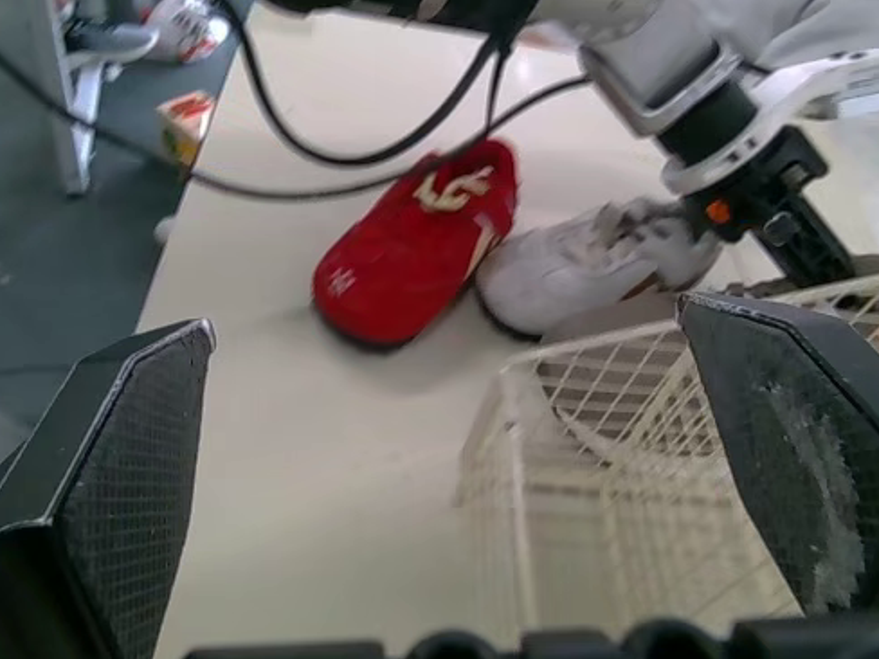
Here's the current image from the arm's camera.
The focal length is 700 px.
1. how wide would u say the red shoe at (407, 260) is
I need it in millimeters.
Maybe 67 millimeters.
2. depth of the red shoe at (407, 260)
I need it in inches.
14.7 inches.
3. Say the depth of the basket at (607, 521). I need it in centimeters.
It's roughly 34.9 centimeters from the lens.
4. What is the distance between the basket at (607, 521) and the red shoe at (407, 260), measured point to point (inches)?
Close to 6.6 inches.
